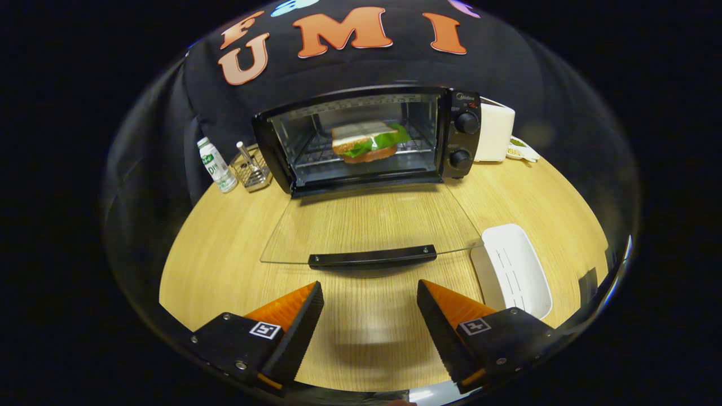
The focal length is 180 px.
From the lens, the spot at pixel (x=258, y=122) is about 8 inches away.
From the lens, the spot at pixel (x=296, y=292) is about 5 inches away.
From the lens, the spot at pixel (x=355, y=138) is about 10 inches away.
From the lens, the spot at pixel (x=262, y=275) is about 9 inches away.
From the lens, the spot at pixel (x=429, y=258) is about 7 inches away.
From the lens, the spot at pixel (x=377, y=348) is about 6 inches away.
